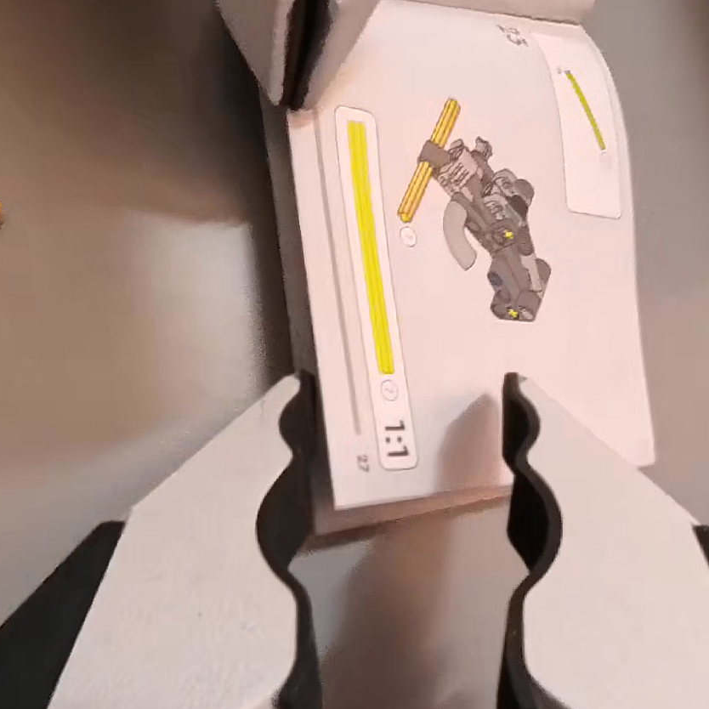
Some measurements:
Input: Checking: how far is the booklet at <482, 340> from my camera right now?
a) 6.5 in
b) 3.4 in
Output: a) 6.5 in
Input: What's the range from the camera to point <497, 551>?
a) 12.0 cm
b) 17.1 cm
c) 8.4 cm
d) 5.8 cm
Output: b) 17.1 cm
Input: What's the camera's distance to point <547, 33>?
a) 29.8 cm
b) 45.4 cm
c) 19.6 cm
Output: c) 19.6 cm
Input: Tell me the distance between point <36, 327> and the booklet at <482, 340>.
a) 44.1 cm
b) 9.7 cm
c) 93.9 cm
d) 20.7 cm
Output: b) 9.7 cm
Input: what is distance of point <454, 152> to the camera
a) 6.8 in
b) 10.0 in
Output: a) 6.8 in
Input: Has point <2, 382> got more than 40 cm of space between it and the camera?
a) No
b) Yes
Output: a) No
